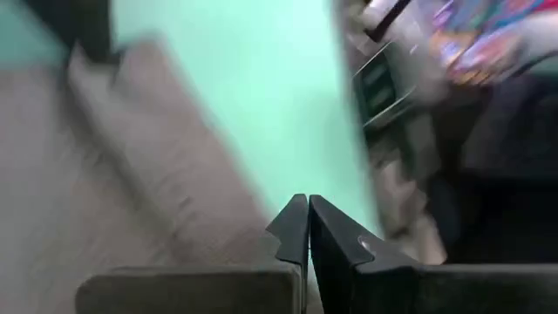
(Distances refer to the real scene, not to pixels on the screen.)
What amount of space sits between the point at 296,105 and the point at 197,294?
159 mm

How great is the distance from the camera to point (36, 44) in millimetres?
139

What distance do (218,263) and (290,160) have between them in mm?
69

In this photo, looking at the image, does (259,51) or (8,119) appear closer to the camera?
(8,119)

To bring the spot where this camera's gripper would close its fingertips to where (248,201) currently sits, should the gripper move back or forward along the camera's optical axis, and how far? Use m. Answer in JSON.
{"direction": "forward", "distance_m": 0.037}

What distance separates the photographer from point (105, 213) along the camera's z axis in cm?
12.1

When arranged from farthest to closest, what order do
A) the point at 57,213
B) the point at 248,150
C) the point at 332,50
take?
the point at 332,50, the point at 248,150, the point at 57,213

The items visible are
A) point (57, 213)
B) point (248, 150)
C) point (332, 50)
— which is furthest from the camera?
point (332, 50)

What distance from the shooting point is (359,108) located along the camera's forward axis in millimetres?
201

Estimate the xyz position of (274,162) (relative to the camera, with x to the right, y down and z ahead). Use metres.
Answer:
(-0.004, 0.002, 0.162)

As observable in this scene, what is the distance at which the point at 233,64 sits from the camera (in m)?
0.179

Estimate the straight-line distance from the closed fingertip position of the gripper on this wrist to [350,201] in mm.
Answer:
69

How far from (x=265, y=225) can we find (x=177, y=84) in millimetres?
93

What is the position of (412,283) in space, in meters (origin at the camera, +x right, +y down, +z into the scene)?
(0.017, 0.016, 0.036)

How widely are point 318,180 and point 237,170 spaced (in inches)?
1.93

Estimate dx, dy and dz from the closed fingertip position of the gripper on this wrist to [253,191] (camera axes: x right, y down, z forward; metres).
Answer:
(-0.025, -0.002, 0.041)

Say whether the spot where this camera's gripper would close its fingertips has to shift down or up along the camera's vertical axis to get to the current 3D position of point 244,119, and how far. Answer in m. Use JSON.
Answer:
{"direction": "up", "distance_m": 0.043}

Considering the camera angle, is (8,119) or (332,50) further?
(332,50)

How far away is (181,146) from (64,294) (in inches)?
3.00

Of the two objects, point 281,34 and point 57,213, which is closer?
point 57,213

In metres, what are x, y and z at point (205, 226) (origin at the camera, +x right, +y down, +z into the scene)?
(-0.036, 0.032, 0.134)

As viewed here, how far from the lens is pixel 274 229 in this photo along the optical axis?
2.99 inches

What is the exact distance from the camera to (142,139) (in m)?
0.140

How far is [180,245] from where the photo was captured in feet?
0.416

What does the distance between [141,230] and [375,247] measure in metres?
0.102

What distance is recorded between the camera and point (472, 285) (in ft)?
0.116

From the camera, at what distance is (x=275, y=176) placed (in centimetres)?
15.9
